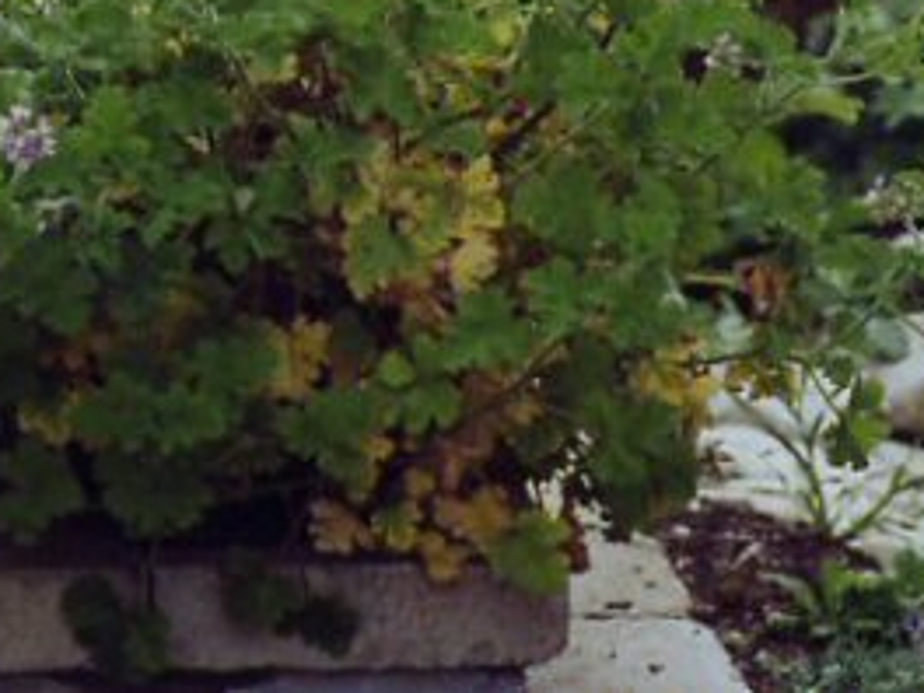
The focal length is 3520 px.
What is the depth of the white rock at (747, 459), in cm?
380.5
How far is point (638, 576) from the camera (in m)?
3.21
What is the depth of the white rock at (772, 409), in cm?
401.6
